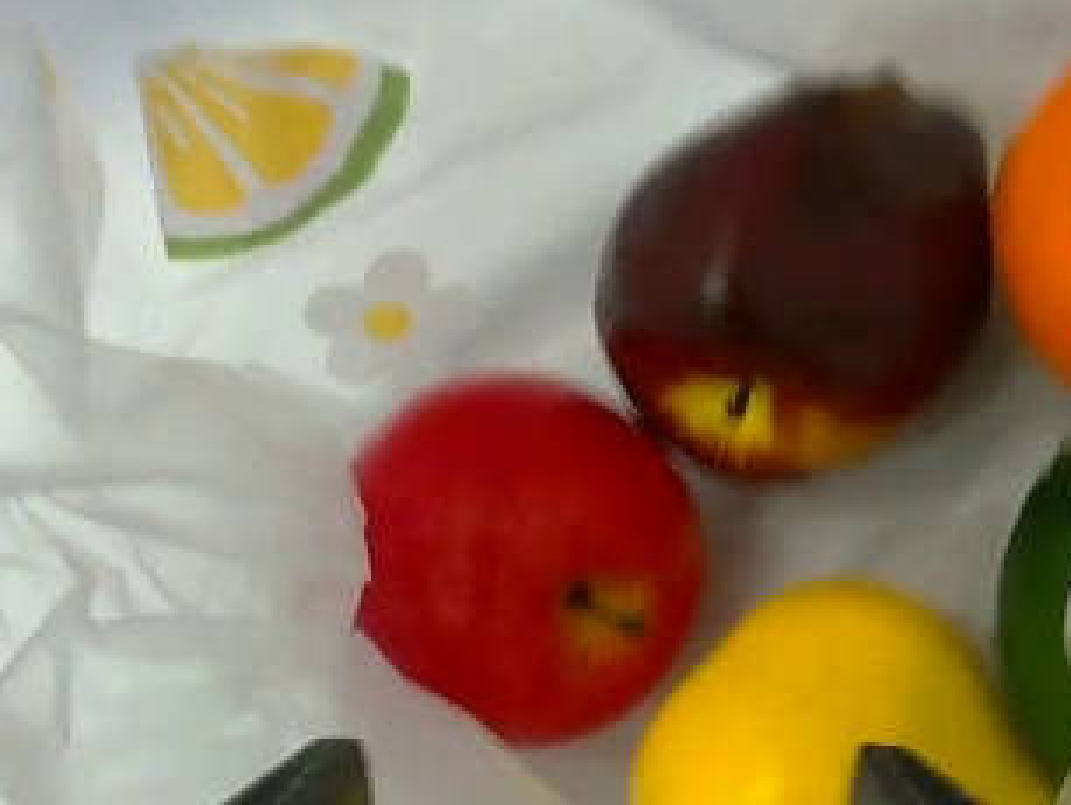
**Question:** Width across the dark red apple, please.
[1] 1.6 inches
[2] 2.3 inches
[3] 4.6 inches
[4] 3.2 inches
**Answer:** 4

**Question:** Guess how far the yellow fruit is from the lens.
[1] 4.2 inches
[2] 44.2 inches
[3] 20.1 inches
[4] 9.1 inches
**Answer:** 4

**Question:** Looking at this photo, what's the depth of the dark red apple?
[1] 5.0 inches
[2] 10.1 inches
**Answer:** 2

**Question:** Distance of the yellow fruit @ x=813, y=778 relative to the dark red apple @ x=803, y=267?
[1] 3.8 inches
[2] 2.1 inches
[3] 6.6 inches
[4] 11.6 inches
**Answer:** 1

